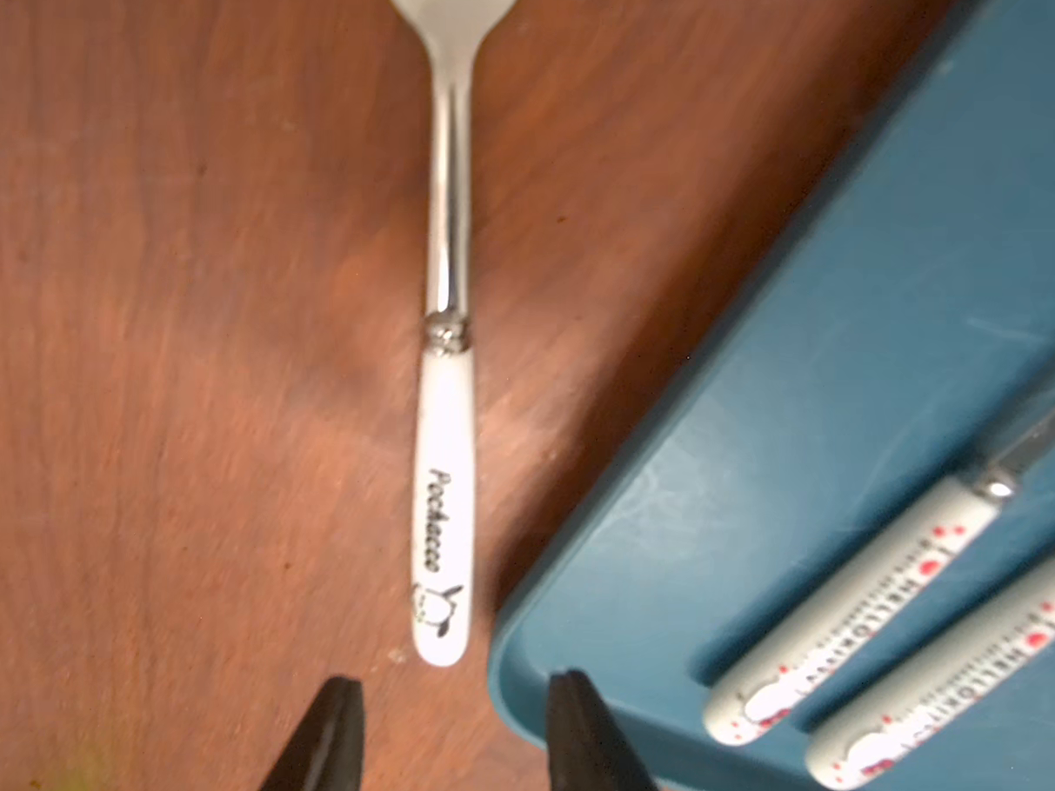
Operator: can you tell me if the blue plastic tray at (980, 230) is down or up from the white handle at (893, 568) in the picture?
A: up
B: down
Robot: A
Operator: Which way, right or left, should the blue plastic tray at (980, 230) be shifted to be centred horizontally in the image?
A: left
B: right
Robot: A
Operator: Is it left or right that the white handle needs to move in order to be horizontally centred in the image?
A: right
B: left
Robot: B
